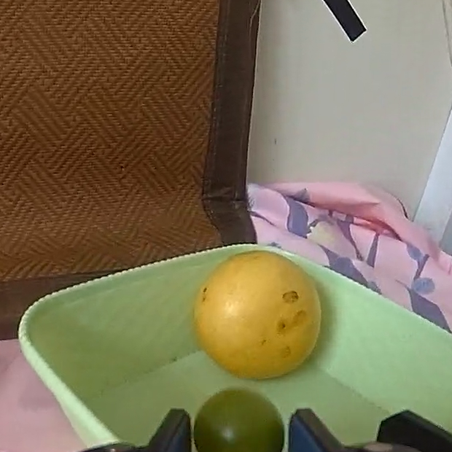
Question: Pulling a blind down over this picture from the top, which disappears first: the large yellow citrus fruit at <256, 310> or the dark round fruit at <236, 425>? Return JSON.
Answer: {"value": "the large yellow citrus fruit"}

Question: Cropping away the upper part of the picture bit by bit, which of the dark round fruit at <236, 425> or the large yellow citrus fruit at <256, 310> is the last to remain? Return JSON.
Answer: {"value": "the dark round fruit"}

